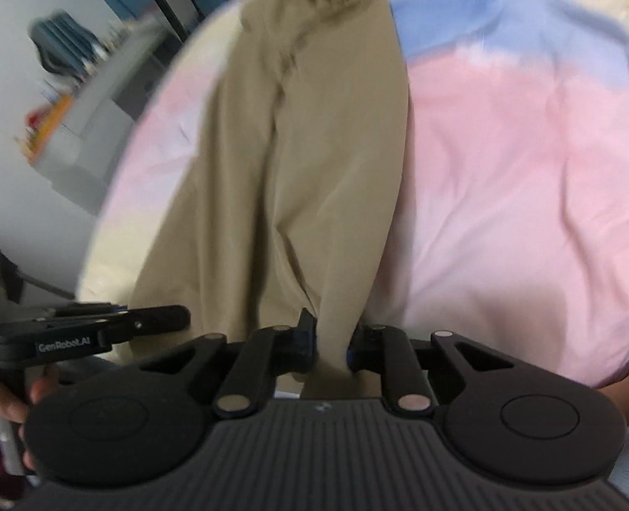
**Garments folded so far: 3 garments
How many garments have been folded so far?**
3 garments

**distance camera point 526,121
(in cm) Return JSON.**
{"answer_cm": 18.0}

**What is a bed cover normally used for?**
covering a bed

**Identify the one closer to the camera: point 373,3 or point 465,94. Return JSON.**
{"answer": "point 465,94"}

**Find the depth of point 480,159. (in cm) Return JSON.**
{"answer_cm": 19.1}

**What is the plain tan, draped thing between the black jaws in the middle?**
a piece of cloth or a garment

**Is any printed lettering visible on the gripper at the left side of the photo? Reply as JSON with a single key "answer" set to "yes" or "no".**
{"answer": "yes"}

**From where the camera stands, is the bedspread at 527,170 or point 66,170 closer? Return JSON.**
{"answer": "bedspread at 527,170"}

